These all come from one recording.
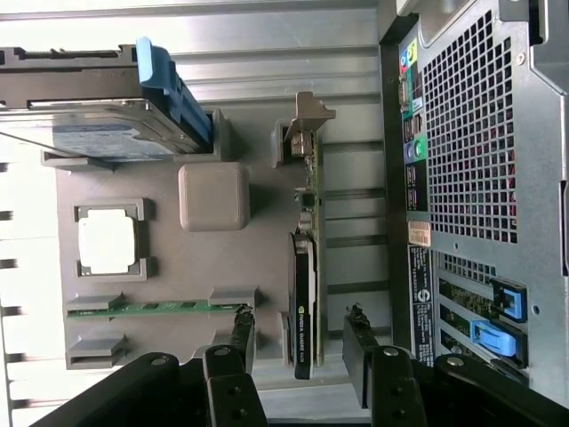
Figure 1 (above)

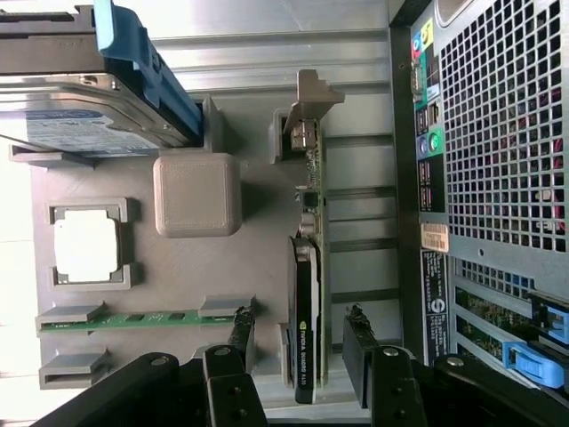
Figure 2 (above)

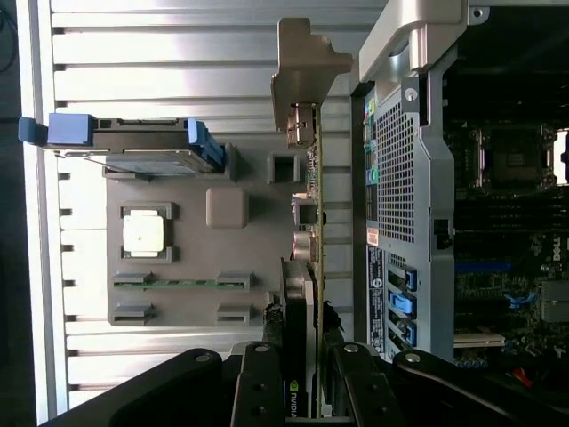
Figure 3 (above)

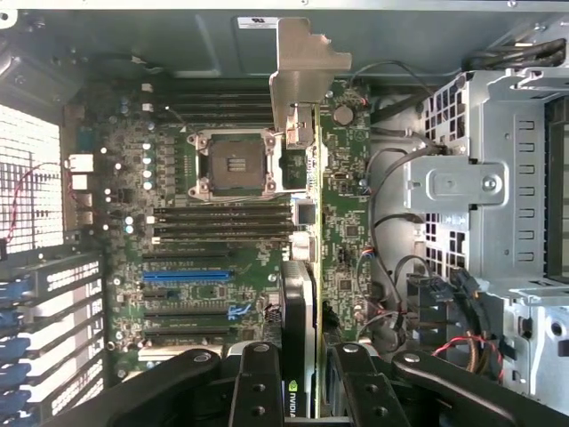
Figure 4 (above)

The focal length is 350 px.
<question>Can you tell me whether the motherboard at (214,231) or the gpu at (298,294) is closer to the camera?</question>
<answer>It's the gpu.</answer>
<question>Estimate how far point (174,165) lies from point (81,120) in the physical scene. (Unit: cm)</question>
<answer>About 10.5 cm, straight-line.</answer>
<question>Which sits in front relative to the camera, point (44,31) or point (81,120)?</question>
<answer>Point (44,31) is in front.</answer>
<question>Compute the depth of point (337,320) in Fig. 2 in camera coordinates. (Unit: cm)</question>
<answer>26.9 cm, roughly.</answer>
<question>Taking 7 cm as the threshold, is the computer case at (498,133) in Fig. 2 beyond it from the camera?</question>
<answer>yes</answer>
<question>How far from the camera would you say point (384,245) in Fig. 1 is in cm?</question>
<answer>Somewhere near 29.6 cm.</answer>
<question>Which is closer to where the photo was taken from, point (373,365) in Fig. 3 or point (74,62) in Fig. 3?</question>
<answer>Point (373,365) in Fig. 3 is closest.</answer>
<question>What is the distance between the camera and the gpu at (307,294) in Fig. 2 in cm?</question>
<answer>18.7 cm or so.</answer>
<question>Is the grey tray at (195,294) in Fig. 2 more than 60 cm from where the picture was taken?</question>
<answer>no</answer>
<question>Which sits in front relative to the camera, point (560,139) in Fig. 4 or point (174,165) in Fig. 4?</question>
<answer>Point (560,139) in Fig. 4 is nearer the lens.</answer>
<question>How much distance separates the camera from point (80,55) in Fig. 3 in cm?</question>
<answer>Somewhere near 38.2 cm.</answer>
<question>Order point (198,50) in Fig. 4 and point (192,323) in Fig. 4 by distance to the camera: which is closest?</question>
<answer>Point (198,50) in Fig. 4, by the look of it.</answer>
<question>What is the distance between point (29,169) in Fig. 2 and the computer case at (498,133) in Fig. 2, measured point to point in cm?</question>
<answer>approx 30.1 cm</answer>
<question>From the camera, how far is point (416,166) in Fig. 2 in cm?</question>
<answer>Approximately 25.0 cm.</answer>
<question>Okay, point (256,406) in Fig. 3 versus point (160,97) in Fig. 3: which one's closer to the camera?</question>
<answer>Point (256,406) in Fig. 3 is the nearer one.</answer>
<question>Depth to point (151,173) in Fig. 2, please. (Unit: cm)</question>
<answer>The camera is 25.5 cm from point (151,173) in Fig. 2.</answer>
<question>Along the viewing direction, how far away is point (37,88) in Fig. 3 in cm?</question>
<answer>Point (37,88) in Fig. 3 sits about 38.0 cm away.</answer>
